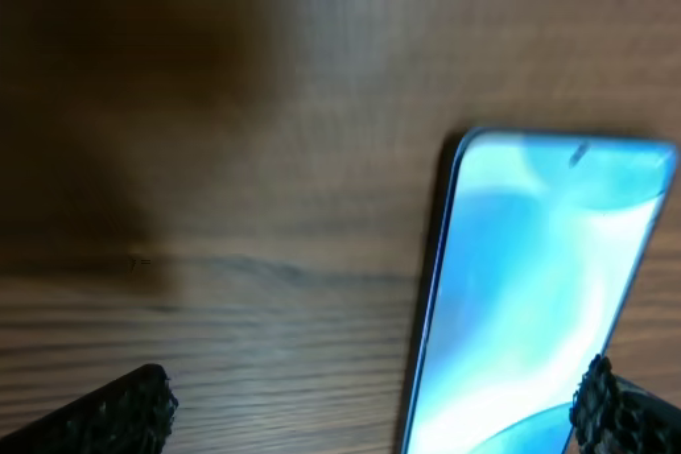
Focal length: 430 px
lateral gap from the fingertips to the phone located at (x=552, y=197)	right 52 mm
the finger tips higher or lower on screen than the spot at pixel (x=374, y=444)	higher
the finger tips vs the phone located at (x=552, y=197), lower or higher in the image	lower
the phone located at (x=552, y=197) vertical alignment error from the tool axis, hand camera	up 27 mm
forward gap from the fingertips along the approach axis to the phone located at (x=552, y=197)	50 mm
